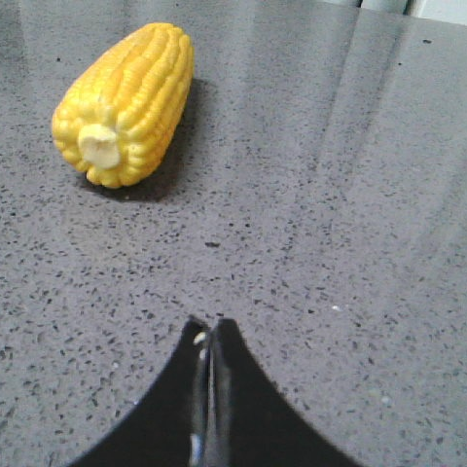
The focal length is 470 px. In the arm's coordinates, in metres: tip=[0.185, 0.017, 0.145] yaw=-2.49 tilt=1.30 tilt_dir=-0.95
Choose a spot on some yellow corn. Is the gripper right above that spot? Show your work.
Yellow corn: at (116, 119)
Where the gripper would land: (202, 435)
Error right in the image ≈ -0.040 m
Error up in the image ≈ 0.110 m
Image right, in the arm's axes = (cos(yaw), sin(yaw)) = (cos(-2.49), sin(-2.49)) = (-0.795, -0.606)
Image up, in the arm's axes = (-sin(yaw), cos(yaw)) = (0.606, -0.795)
Move = error right * image right + error up * image up = -0.040 * (-0.795, -0.606) + 0.110 * (0.606, -0.795) = (0.098, -0.063) m
Target = tip + move = (0.185, 0.017) + (0.098, -0.063) = (0.283, -0.046) m
Distance to move = sqrt(0.098^2 + (-0.063)^2) = 0.117 m
Lined up (within 0.02 m)? 0.117 >= 0.02, so no
